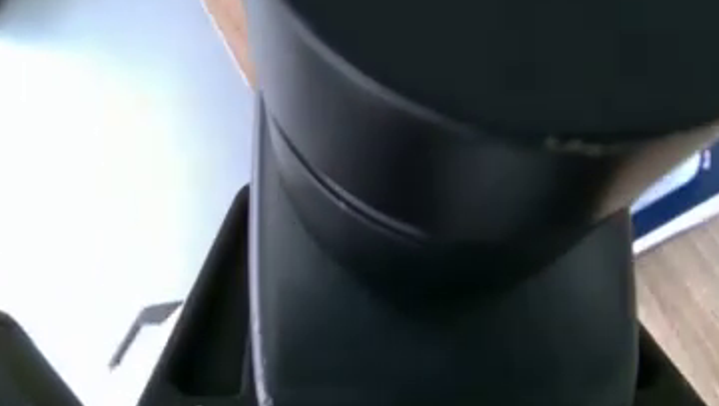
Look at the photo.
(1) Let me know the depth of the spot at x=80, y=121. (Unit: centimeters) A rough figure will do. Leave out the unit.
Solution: 148
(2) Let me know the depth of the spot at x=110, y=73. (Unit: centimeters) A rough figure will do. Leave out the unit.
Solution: 146
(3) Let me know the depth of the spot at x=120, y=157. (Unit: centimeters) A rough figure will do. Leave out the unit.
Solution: 142
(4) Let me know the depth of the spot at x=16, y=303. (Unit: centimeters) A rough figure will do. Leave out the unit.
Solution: 150
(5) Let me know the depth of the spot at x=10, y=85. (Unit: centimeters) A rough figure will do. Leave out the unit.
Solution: 159
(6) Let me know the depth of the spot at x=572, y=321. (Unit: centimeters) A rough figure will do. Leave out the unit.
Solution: 7
